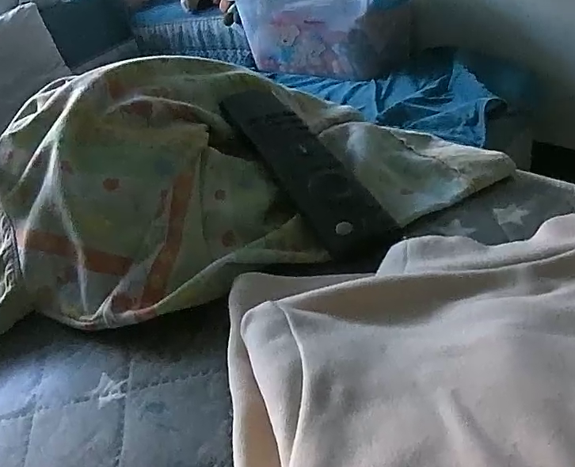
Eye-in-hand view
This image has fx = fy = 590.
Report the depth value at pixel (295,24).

Around 1464 mm.

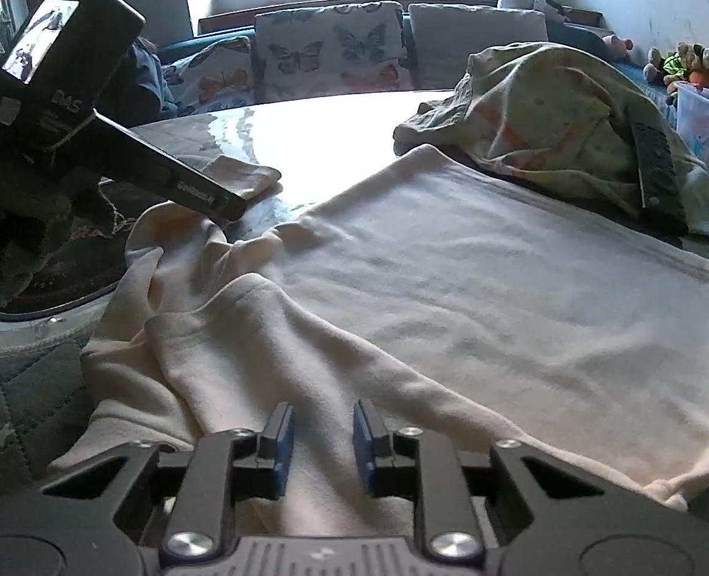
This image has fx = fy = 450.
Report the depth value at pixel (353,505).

Around 135 mm.

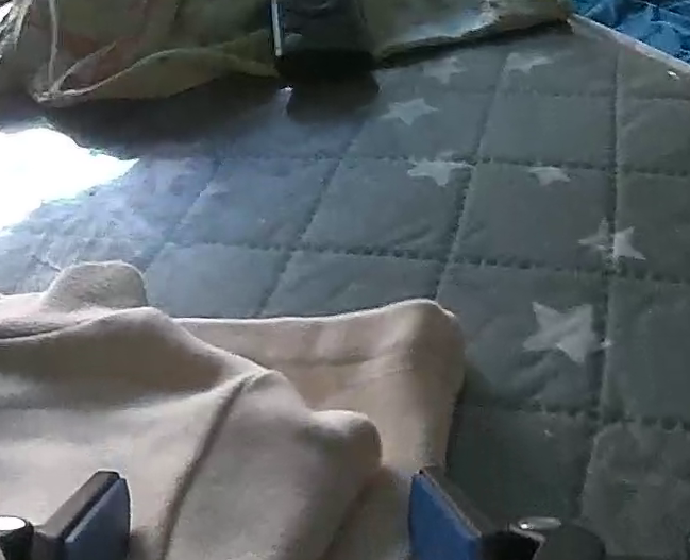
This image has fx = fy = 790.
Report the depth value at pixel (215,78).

Around 380 mm.

